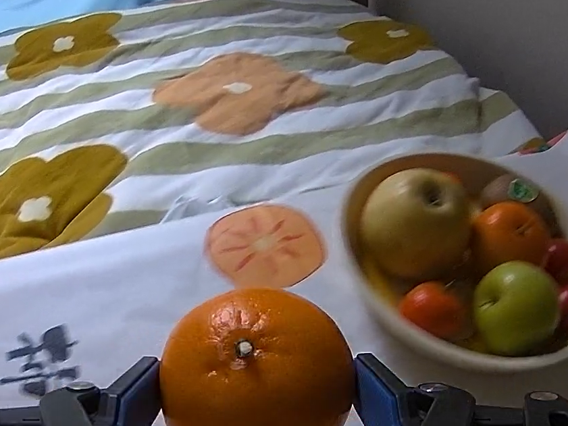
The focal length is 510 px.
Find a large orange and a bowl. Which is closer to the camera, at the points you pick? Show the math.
Large orange: at (257, 379), depth ≈ 12.5 cm
Bowl: at (475, 172), depth ≈ 38.2 cm
Comparison: 12.5 < 38.2
Closer to the camera: large orange
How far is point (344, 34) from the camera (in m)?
1.064
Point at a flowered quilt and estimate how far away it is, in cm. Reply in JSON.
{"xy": [21, 142], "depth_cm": 78.8}
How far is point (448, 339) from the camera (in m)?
0.280
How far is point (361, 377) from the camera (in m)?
0.132
